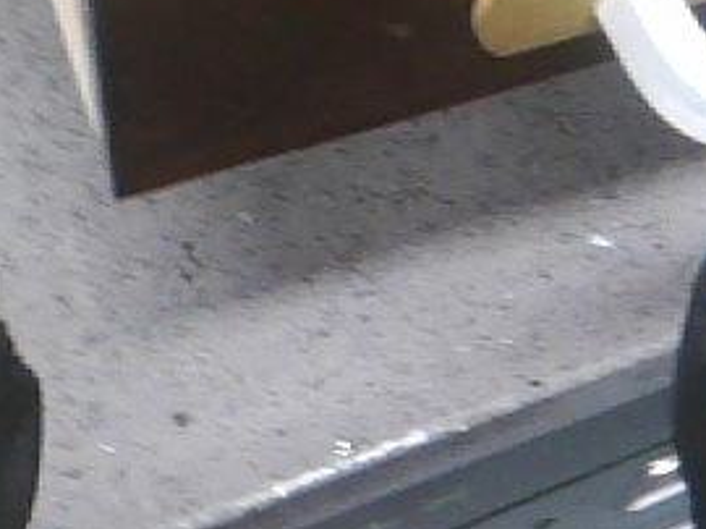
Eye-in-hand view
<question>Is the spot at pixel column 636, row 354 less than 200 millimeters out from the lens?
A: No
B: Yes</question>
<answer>A: No</answer>
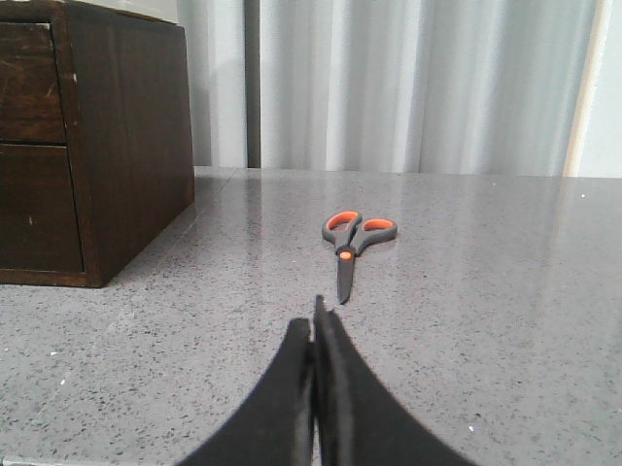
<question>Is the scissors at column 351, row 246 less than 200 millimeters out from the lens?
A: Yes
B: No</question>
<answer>B: No</answer>
